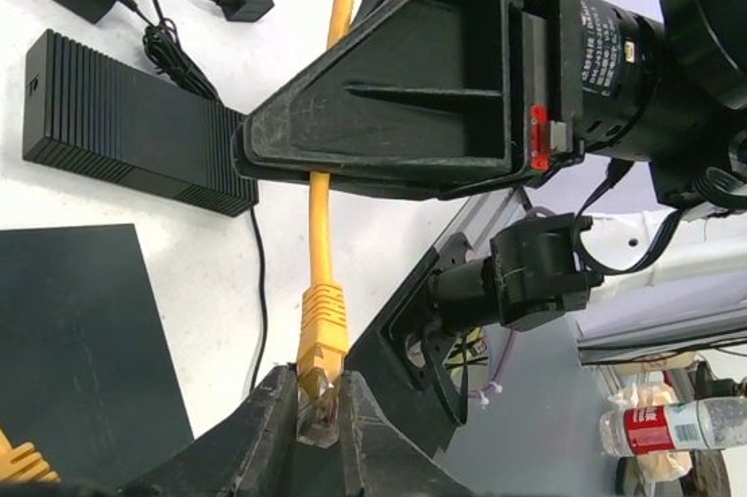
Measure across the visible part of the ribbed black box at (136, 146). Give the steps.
True size: about 6.9 cm
Edge pixels: (126, 186), (155, 78)
Apparent size = sqrt((155 - 126)^2 + (186 - 78)^2) = 112 px
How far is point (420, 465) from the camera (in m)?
0.086
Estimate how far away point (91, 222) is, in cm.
32.6
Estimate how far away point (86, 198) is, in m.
0.327
